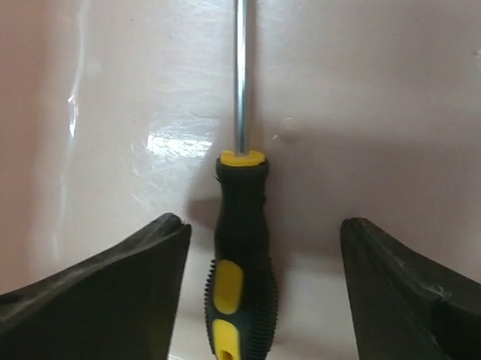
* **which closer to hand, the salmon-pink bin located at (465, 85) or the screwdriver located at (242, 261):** the screwdriver
